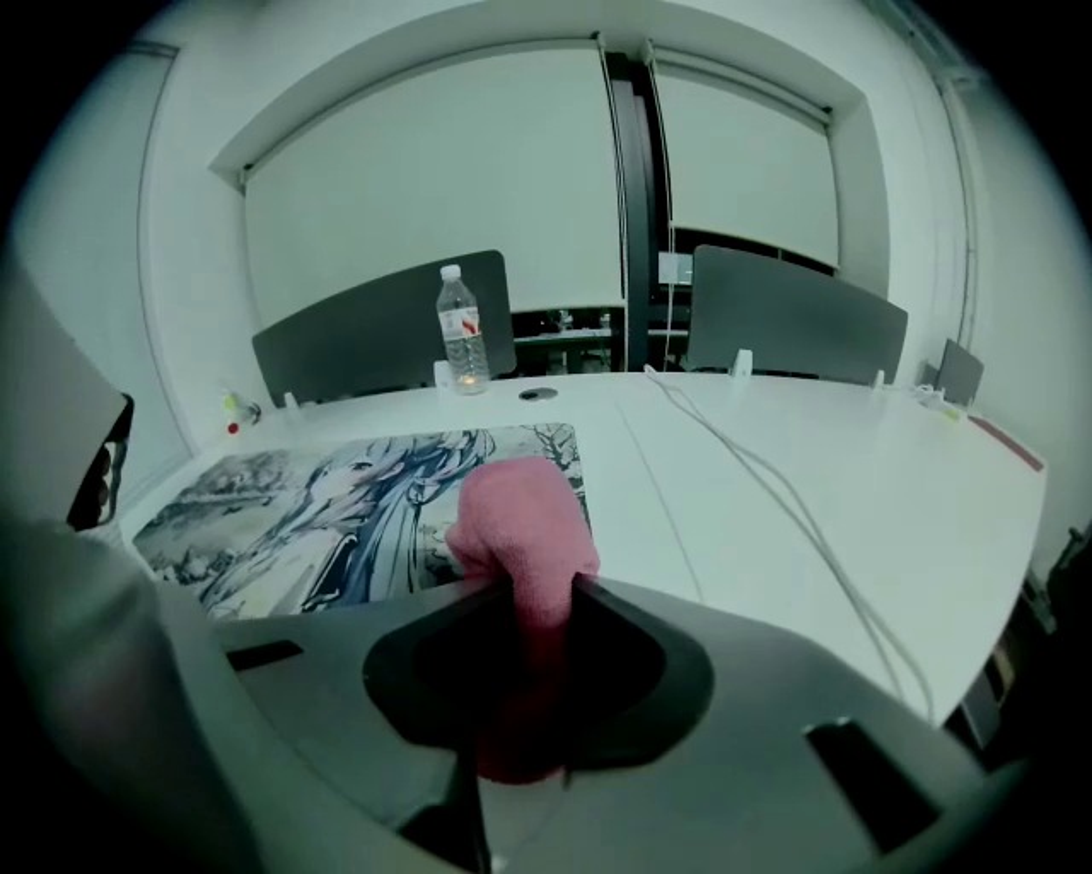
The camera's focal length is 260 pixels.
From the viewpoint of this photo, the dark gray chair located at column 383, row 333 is 48.5 centimeters away.
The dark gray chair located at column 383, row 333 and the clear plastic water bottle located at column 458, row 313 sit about 22.6 centimeters from each other.
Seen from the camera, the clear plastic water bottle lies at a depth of 39.5 centimeters.
